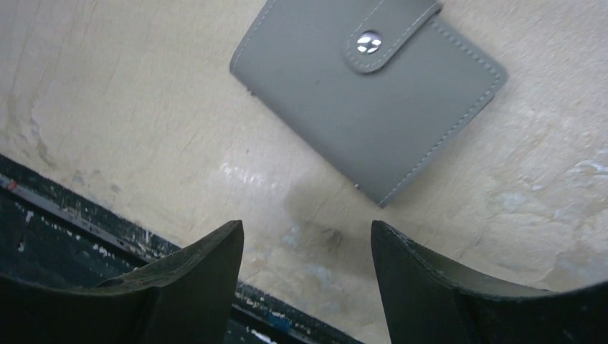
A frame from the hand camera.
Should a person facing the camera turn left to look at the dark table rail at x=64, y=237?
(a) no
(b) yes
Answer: (a) no
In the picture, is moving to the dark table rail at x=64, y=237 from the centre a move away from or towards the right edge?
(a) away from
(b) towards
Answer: (a) away from
